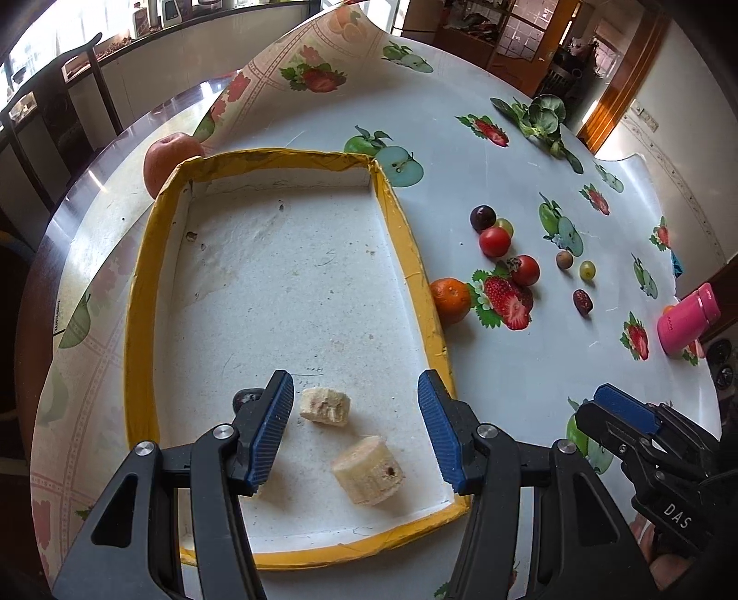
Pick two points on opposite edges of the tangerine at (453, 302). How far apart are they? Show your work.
True size ≈ 3.4 cm
Edges: (445, 277), (460, 321)
Apparent size = √((460 - 445)² + (321 - 277)²) = 46 px
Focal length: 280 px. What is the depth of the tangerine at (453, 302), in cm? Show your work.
Distance = focal length × true size / apparent size = 280 × 3.4 / 46 = 20.7 cm
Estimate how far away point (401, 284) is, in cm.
21.9
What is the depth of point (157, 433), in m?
0.13
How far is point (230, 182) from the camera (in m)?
0.23
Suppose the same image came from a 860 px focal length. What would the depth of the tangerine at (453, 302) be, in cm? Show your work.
Distance = focal length × true size / apparent size = 860 × 3.4 / 46 = 63.6 cm
